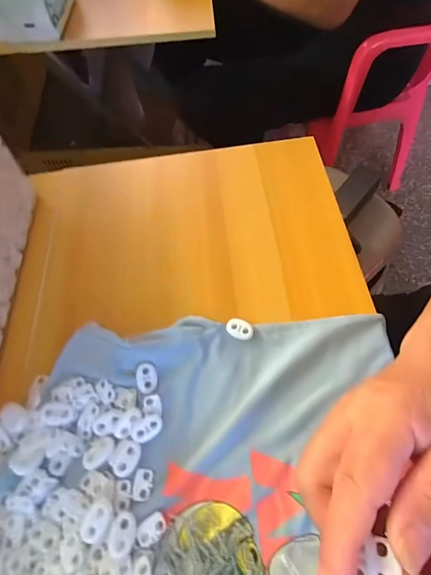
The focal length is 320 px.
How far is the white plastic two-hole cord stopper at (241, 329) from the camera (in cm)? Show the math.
Edges: (225, 329), (253, 329)
Physical span ≈ 2.3 cm
Apparent span = 253 - 225 = 28 px
Depth = focal length · physical span / apparent span = 320 · 2.3 / 28 = 26.3 cm
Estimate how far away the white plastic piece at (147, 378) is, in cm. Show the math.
Edges: (146, 362), (146, 394)
Physical span ≈ 2.5 cm
Apparent span = 394 - 362 = 32 px
Depth = focal length · physical span / apparent span = 320 · 2.5 / 32 = 25.0 cm
